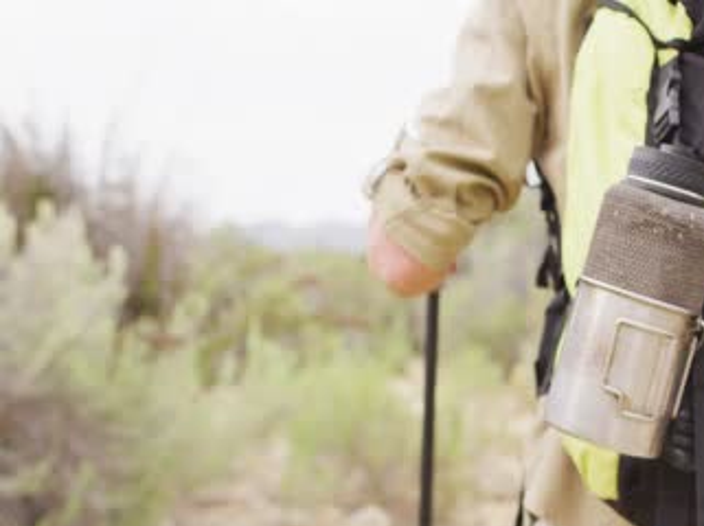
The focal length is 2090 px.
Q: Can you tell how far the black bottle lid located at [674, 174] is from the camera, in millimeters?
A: 1527mm
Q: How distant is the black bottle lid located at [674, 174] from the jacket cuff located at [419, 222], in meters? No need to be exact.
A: 0.33m
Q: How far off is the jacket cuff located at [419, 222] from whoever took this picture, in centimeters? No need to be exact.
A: 179cm
